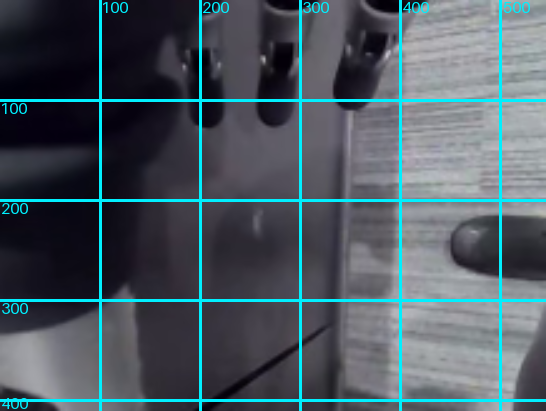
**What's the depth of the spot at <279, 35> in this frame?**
approx. 14.9 centimetres

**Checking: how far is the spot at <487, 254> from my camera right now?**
approx. 56.7 centimetres

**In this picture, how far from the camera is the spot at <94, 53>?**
approx. 4.5 centimetres

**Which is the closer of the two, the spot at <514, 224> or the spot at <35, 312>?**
the spot at <35, 312>

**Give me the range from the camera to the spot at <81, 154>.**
approx. 4.7 centimetres

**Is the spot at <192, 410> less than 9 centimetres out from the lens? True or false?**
false

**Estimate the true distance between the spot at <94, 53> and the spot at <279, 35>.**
approx. 11.1 centimetres

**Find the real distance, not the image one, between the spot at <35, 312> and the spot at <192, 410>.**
approx. 15.6 centimetres

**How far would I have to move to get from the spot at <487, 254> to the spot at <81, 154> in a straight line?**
approx. 58.4 centimetres

